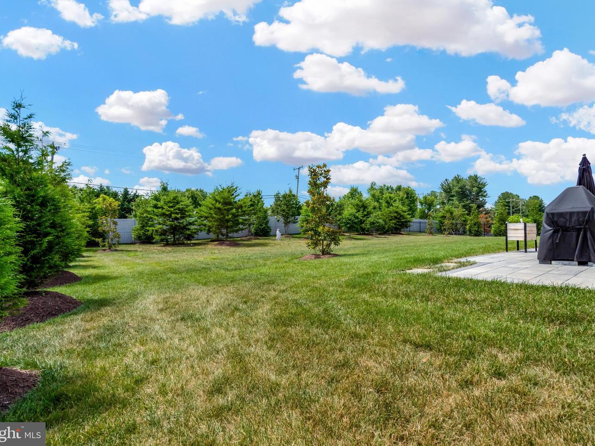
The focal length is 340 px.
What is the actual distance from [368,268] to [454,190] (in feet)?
148

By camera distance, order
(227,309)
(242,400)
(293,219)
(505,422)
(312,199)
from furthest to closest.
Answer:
(293,219)
(312,199)
(227,309)
(242,400)
(505,422)

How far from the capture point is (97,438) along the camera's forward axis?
2.10m

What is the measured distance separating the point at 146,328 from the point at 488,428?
3.89 meters

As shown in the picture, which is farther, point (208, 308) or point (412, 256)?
point (412, 256)

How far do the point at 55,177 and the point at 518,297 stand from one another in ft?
35.9

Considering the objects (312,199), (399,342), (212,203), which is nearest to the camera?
(399,342)

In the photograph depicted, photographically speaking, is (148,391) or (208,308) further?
(208,308)

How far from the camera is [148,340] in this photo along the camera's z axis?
3.87 meters

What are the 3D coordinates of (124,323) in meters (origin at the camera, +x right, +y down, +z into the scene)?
(-2.35, 1.37, 4.67)

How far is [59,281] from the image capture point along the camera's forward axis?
8.52 m

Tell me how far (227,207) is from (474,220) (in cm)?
2658

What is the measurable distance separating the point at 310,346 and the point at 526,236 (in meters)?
9.07

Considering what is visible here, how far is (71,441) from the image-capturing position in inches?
82.3

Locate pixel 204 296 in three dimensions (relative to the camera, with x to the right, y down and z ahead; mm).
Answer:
(-1700, 1351, 6259)

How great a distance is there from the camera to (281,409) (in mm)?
2303

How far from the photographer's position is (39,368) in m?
3.22

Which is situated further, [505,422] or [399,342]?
[399,342]

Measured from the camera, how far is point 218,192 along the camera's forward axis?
24.4m

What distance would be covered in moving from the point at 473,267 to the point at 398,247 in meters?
9.80

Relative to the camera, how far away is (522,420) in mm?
2025

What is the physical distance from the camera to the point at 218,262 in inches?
482

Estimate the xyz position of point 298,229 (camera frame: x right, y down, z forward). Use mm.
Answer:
(167, 760, 37013)
